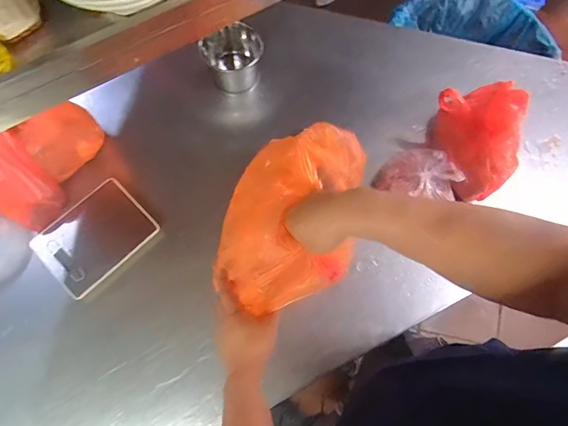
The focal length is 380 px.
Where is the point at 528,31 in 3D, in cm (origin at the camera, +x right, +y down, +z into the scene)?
(78.4, -58.1, 122.0)

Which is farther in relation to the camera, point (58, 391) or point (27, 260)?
point (27, 260)

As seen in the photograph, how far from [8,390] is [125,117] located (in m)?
0.520

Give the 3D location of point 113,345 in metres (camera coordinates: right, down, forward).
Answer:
(-0.288, 0.225, 0.652)

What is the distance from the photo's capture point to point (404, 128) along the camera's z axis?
0.773 m

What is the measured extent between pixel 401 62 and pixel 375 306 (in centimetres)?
52.2

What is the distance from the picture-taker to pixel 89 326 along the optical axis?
654mm

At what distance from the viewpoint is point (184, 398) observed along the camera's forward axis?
2.096 ft

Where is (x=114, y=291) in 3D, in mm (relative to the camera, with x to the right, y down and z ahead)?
(-294, 136, 669)

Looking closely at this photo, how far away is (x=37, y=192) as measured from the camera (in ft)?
2.161

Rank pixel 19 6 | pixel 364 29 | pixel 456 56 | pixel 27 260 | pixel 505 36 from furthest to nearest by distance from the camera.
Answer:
pixel 505 36, pixel 364 29, pixel 456 56, pixel 27 260, pixel 19 6

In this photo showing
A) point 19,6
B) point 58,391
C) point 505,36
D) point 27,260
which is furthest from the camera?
point 505,36

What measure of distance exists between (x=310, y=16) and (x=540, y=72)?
1.683ft

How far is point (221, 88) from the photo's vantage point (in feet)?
2.676

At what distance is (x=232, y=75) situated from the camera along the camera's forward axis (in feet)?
2.609

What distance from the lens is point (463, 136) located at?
0.686 m

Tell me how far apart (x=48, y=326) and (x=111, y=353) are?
11.5 cm

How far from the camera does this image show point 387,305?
2.212 ft

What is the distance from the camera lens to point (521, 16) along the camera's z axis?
3.931 feet

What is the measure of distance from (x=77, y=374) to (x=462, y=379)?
23.56 inches

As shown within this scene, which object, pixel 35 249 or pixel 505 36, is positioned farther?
pixel 505 36

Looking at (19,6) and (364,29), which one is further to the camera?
(364,29)

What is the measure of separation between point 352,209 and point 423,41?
598 mm
